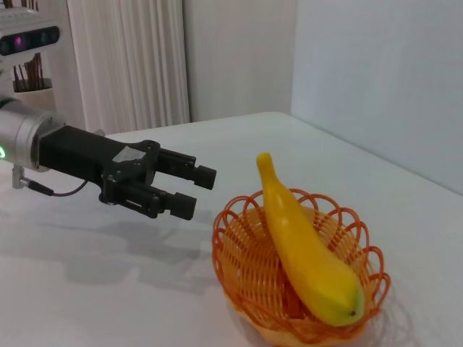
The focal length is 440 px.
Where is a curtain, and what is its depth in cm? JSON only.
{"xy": [131, 61], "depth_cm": 172.8}
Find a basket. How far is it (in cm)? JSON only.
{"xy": [253, 275], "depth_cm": 35.5}
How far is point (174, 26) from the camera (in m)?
1.762
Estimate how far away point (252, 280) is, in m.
0.350
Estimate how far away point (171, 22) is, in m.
1.746
